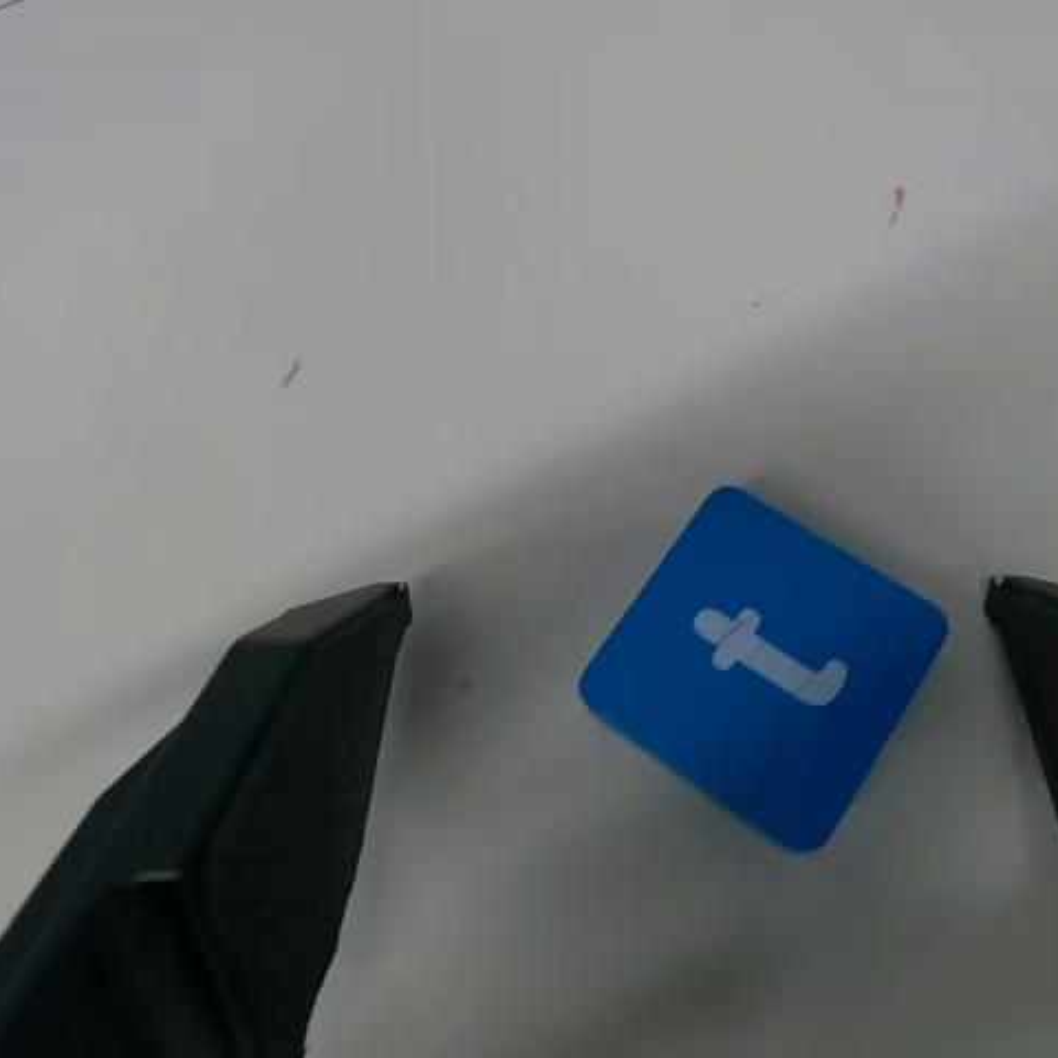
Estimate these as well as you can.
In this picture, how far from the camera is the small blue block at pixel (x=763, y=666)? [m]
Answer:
Approximately 0.099 metres.
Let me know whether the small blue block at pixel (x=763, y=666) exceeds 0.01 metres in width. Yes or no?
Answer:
Yes.
